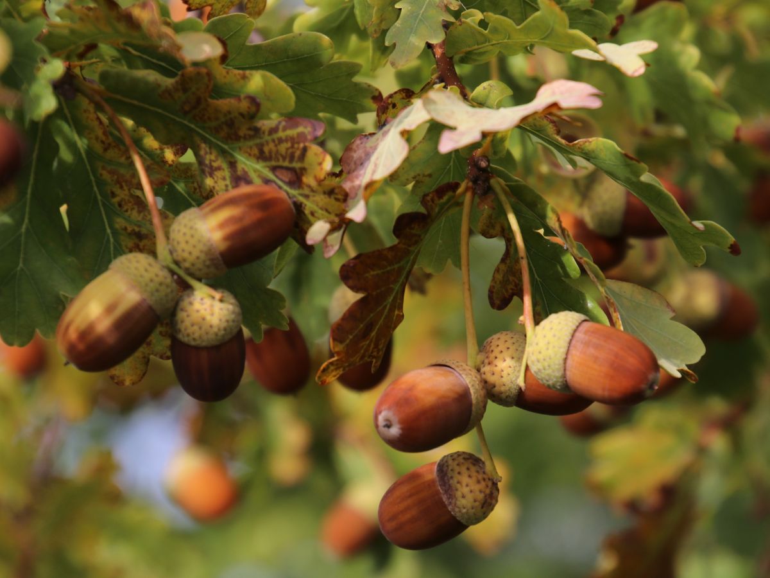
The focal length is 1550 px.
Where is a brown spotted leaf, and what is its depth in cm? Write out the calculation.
Pixel: (235, 144)
Opposite edges: (104, 70), (344, 209)
Apparent size = √((344 − 104)² + (209 − 70)²) = 277 px
Actual size ≈ 6.8 cm
Depth = focal length × actual size ÷ apparent size = 1550 × 6.8 ÷ 277 = 38.1 cm
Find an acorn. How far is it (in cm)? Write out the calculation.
Pixel: (592, 361)
Opposite edges: (532, 339), (657, 382)
Apparent size = √((657 − 532)² + (382 − 339)²) = 132 px
Actual size ≈ 3.0 cm
Depth = focal length × actual size ÷ apparent size = 1550 × 3.0 ÷ 132 = 35.2 cm
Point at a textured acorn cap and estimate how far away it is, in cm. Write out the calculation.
Pixel: (553, 348)
Opposite edges: (543, 385), (563, 311)
Apparent size = √((563 − 543)² + (385 − 311)²) = 77 px
Actual size ≈ 1.7 cm
Depth = focal length × actual size ÷ apparent size = 1550 × 1.7 ÷ 77 = 34.2 cm
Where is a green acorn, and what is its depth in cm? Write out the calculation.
Pixel: (116, 313)
Opposite edges: (67, 359), (164, 266)
Apparent size = √((164 − 67)² + (359 − 266)²) = 134 px
Actual size ≈ 3.0 cm
Depth = focal length × actual size ÷ apparent size = 1550 × 3.0 ÷ 134 = 34.7 cm
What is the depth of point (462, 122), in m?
0.35
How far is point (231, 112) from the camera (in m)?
0.38
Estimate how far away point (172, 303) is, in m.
0.36
